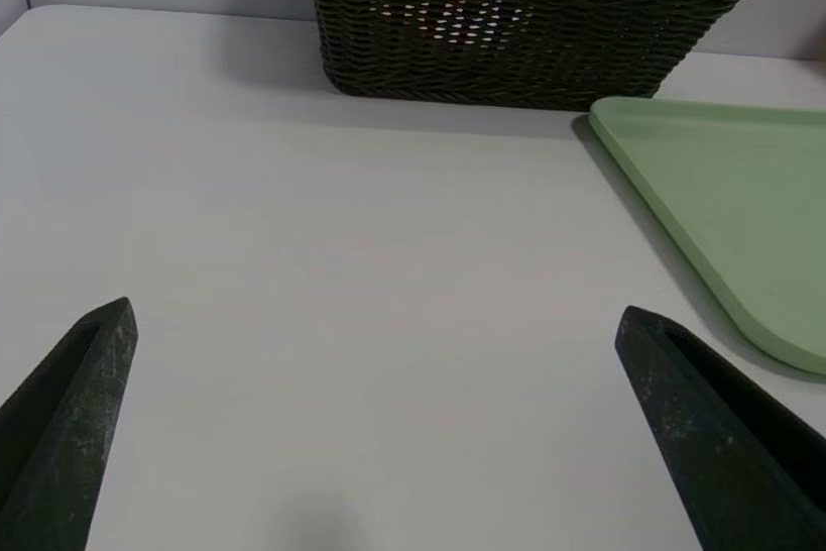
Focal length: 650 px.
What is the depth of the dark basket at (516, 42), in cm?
42.1
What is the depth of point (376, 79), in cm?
43.6
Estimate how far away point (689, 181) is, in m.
0.381
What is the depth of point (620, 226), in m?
0.348
